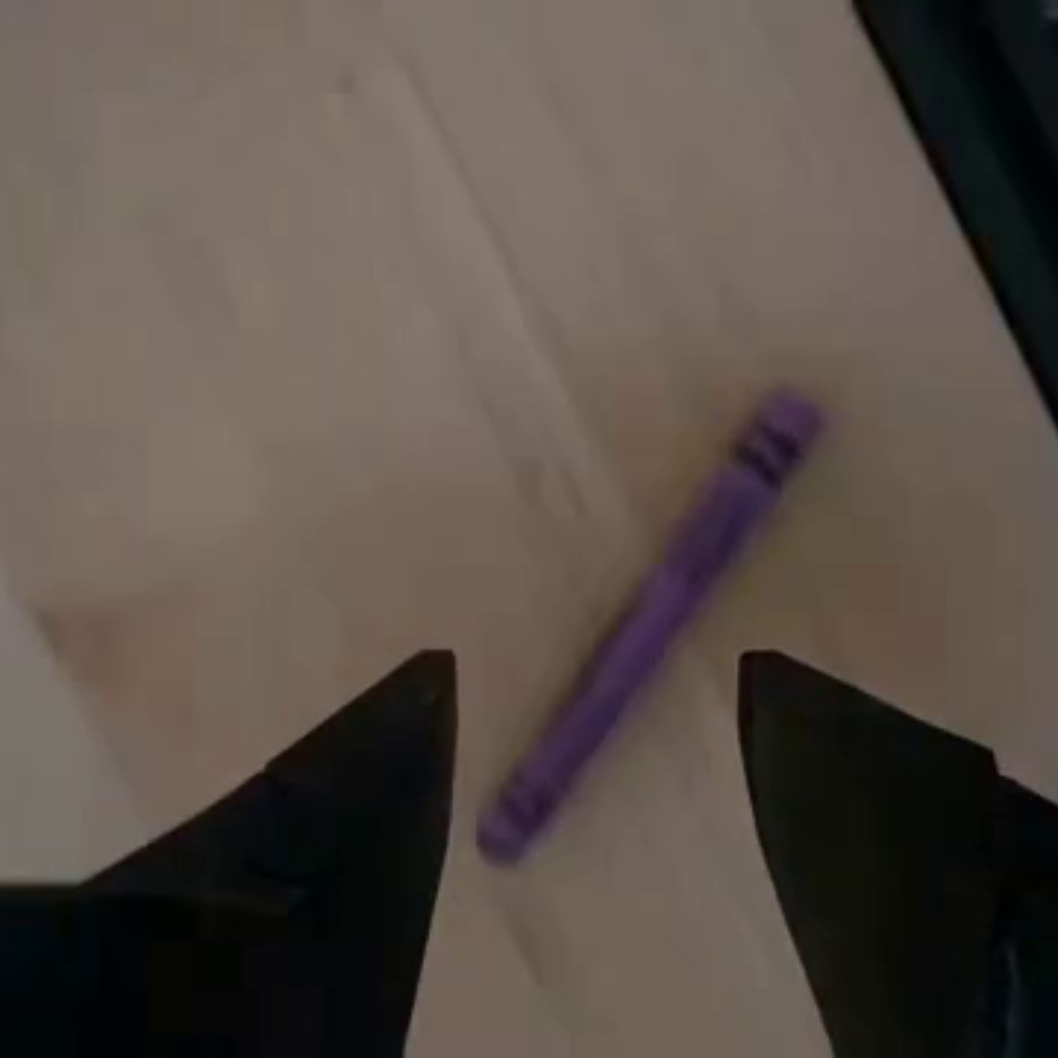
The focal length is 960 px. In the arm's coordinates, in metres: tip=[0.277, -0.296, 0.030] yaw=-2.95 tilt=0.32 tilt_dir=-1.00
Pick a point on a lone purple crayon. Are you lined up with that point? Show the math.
Lone purple crayon: pixel (650, 624)
Going straight down, the gripper lands at: (627, 658)
Offset right in the picture ≈ 0.004 m
Offset up in the picture ≈ 0.005 m
Picture right, in the arm's axes = (cos(yaw), sin(yaw)) = (cos(-2.95), sin(-2.95)) = (-0.982, -0.190)
Picture up, in the arm's axes = (-sin(yaw), cos(yaw)) = (0.190, -0.982)
Move = offset right × picture right + offset up × picture up = 0.004 × (-0.982, -0.190) + 0.005 × (0.190, -0.982) = (-0.003, -0.006) m
Goal = tip + move = (0.277, -0.296) + (-0.003, -0.006) = (0.274, -0.302) m
Length of the move = √((-0.003)² + (-0.006)²) = 0.007 m
Lined up (within 0.02 m)? 0.007 < 0.02, so yes
